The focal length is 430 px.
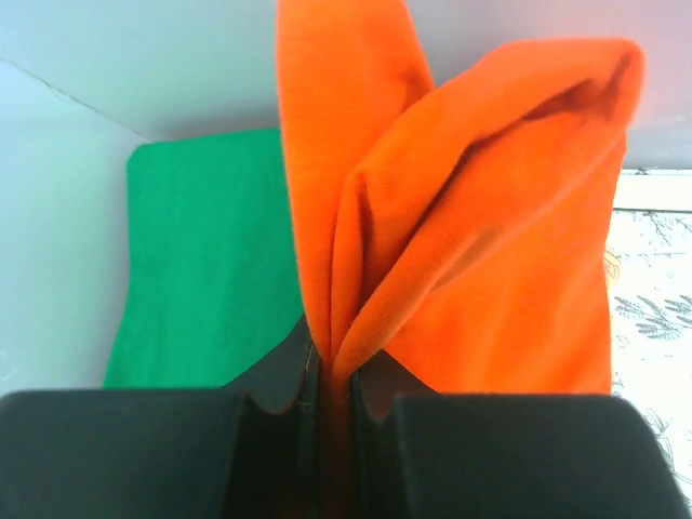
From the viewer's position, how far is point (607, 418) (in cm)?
3.2

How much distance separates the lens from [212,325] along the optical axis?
26.7 centimetres

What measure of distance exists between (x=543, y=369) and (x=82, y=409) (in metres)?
0.207

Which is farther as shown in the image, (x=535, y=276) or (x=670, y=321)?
(x=670, y=321)

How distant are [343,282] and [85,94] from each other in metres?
0.275

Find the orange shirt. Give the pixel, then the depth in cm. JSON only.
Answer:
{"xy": [476, 216], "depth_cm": 13.8}

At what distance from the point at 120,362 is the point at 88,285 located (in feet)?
0.204

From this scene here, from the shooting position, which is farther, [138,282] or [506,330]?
[138,282]

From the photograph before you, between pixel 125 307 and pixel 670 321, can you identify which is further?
pixel 125 307

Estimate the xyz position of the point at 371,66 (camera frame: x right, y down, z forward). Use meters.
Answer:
(0.012, -0.068, 0.146)

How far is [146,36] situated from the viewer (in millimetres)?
211

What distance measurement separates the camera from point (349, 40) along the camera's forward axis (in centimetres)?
14.1

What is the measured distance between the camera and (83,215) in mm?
306

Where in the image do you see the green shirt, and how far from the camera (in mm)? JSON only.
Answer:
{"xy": [205, 260], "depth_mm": 275}

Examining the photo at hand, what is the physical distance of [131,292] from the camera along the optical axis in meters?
0.317

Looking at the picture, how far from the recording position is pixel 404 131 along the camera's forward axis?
136 millimetres

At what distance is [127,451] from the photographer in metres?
0.031

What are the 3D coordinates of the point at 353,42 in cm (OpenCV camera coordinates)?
(0.5, -7.4, 14.2)

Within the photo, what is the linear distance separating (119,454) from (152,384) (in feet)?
0.947
